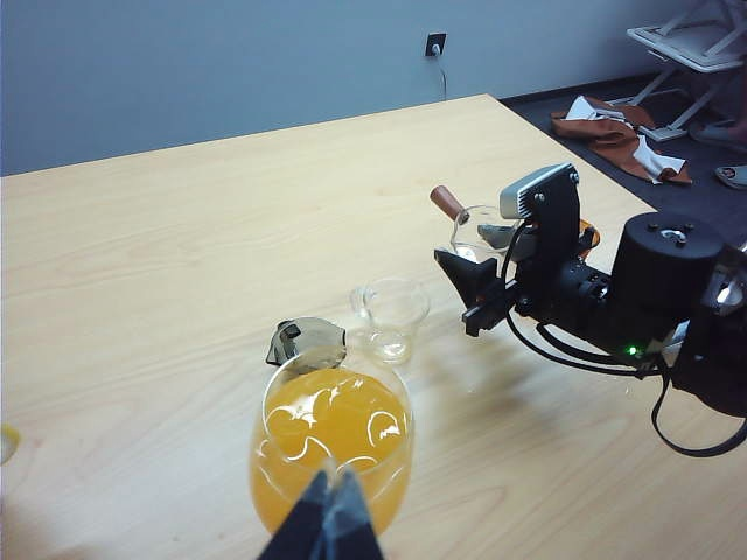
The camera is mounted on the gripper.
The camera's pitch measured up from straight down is 47 deg.
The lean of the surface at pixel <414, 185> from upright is 90 deg.
